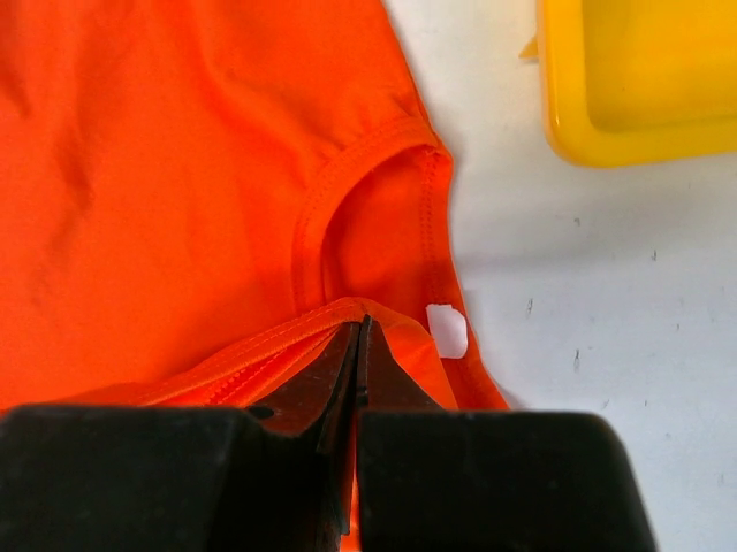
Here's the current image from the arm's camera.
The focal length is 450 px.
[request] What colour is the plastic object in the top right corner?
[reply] yellow
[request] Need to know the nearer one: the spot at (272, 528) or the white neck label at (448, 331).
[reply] The spot at (272, 528)
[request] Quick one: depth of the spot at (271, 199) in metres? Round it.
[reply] 0.21 m
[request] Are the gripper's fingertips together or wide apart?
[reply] The gripper's fingertips are together, pinching the edge of the fabric.
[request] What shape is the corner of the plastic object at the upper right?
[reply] rounded
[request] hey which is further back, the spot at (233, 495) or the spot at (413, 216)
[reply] The spot at (413, 216)
